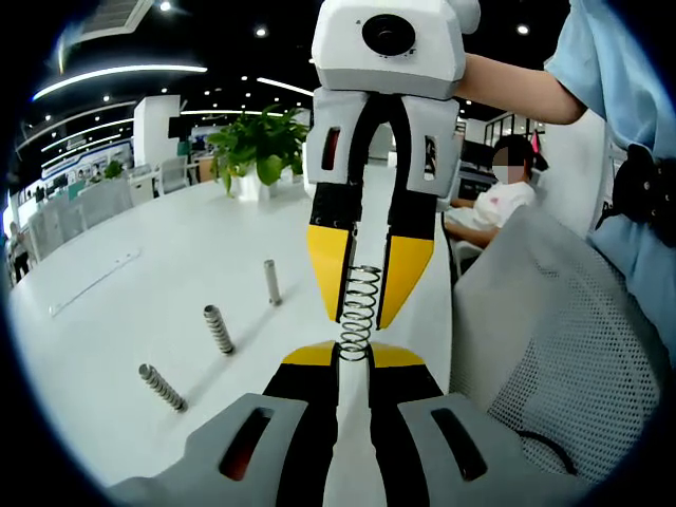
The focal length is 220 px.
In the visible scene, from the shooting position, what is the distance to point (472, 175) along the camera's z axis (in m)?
2.508

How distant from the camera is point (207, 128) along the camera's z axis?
14.773ft

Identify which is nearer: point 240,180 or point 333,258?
point 333,258

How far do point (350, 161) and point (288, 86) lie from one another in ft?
20.074

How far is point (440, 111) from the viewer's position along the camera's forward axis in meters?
0.100

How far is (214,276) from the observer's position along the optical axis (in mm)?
295

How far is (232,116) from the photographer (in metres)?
4.852

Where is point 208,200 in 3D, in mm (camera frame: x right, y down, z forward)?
(-495, -168, 681)

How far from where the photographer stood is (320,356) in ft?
0.296

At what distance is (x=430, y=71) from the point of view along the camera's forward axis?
7.8 cm

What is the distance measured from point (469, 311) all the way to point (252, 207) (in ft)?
1.930

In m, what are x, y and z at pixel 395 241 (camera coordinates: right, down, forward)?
(0.023, -0.003, 0.102)

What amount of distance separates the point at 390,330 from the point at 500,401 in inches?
5.68

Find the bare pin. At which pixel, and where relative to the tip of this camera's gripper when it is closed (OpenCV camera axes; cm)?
[273, 281], offset (-8.7, -2.0, 12.6)

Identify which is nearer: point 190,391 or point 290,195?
point 190,391

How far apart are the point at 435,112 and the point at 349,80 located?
0.164 ft

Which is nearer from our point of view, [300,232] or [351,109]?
[351,109]

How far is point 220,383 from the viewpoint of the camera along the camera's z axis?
149 mm
